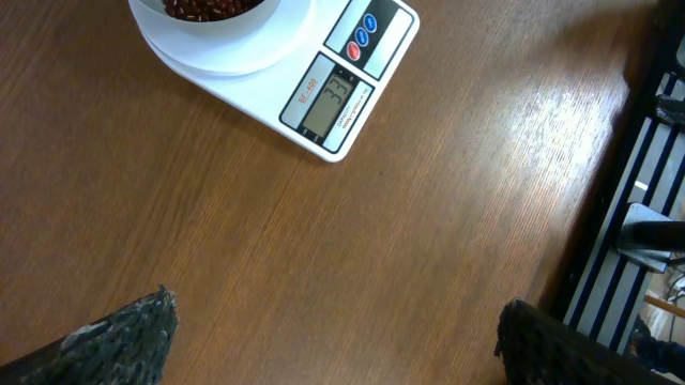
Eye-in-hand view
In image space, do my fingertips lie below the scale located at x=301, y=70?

yes

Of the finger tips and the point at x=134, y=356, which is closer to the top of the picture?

the finger tips

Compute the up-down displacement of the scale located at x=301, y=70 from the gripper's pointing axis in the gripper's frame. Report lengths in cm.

up by 3.8cm

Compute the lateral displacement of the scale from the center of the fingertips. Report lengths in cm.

left by 3.4cm

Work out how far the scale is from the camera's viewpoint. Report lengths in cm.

28.2cm

